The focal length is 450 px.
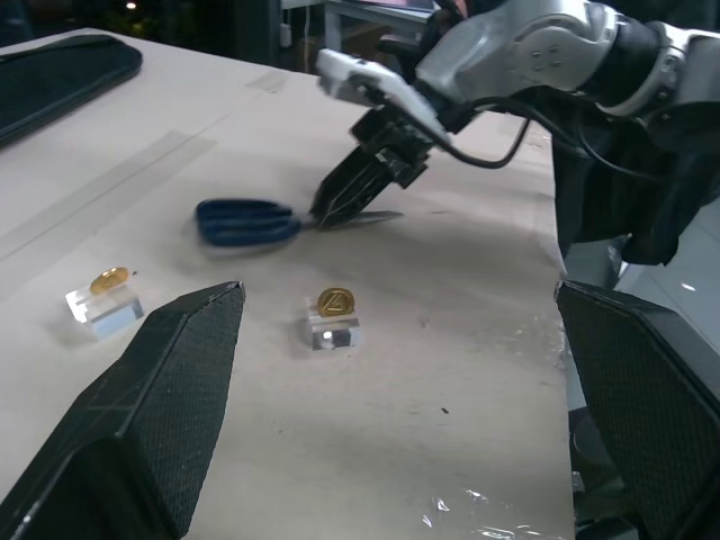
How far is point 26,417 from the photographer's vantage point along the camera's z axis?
0.716ft

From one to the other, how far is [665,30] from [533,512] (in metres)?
0.306

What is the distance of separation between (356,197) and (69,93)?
0.377m

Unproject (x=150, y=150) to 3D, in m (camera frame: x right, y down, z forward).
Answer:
(-0.214, -0.122, 0.448)

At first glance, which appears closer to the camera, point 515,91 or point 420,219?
point 515,91

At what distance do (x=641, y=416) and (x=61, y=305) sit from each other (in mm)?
310

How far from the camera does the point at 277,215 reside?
350mm

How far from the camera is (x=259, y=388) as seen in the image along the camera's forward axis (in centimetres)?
24.6

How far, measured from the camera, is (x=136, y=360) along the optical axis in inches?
2.59

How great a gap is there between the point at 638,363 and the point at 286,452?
187 millimetres

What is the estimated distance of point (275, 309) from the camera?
0.957 feet

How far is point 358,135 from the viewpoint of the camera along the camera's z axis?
319mm

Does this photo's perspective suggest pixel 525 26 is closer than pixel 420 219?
Yes

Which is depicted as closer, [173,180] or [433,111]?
[433,111]

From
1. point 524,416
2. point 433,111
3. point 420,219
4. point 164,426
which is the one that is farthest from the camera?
point 420,219

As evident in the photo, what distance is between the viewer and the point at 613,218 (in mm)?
843

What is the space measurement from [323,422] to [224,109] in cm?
44.2

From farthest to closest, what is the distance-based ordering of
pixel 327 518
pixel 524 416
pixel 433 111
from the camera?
pixel 433 111 > pixel 524 416 > pixel 327 518

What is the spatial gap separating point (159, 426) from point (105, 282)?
0.802 ft

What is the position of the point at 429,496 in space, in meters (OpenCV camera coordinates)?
(0.033, 0.110, 0.212)

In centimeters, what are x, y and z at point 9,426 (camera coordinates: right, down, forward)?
(-17.2, 7.7, 21.4)

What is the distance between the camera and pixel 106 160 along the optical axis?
1.388 feet

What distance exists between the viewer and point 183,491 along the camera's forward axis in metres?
0.068
